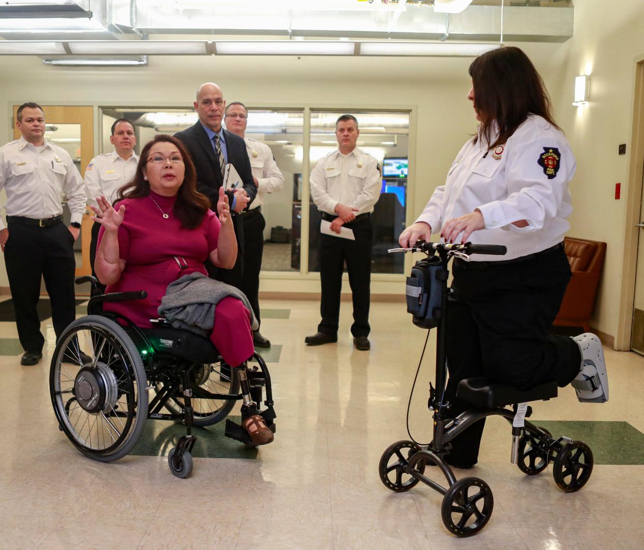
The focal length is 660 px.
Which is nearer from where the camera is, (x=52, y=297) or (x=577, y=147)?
(x=52, y=297)

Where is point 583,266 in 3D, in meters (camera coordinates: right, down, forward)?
(2.01, -0.07, 5.10)

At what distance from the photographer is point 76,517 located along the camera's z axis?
2.06 meters

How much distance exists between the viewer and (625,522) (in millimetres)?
2086

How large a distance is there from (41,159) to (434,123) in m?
4.04

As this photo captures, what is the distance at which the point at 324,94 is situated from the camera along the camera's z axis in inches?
269

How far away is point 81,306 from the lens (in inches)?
244

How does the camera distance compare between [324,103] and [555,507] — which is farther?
[324,103]

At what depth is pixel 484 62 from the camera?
2084mm

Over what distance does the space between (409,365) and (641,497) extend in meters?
1.99

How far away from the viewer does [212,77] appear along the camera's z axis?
6.79 meters

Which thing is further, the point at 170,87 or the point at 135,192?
the point at 170,87

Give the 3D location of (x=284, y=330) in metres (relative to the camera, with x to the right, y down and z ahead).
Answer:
(-0.30, 0.44, 5.25)

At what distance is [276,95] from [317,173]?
2.16 metres

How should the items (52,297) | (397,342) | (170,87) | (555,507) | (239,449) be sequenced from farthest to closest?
(170,87)
(397,342)
(52,297)
(239,449)
(555,507)

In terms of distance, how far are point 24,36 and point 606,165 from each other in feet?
15.8

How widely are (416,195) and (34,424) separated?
4.84m

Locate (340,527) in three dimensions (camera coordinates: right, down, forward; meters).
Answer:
(0.06, 0.77, 2.03)

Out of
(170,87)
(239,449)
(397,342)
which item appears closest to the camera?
(239,449)

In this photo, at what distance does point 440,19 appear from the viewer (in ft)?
18.0

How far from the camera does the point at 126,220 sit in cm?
261

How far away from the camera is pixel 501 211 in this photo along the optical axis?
1.86 meters

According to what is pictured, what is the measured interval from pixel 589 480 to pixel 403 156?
5.05 metres
